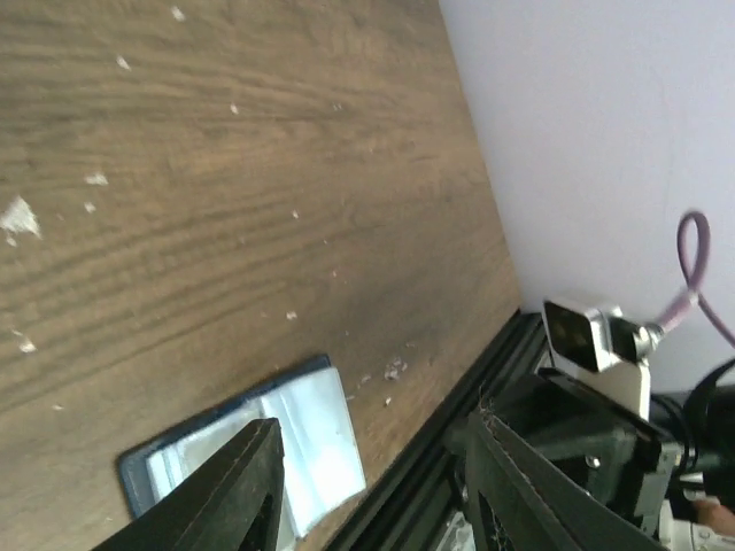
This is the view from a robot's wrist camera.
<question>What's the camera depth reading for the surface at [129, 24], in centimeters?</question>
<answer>26.3 centimetres.</answer>
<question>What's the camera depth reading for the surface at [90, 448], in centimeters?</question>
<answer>21.0 centimetres.</answer>
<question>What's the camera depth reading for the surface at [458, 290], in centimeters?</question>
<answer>54.5 centimetres.</answer>
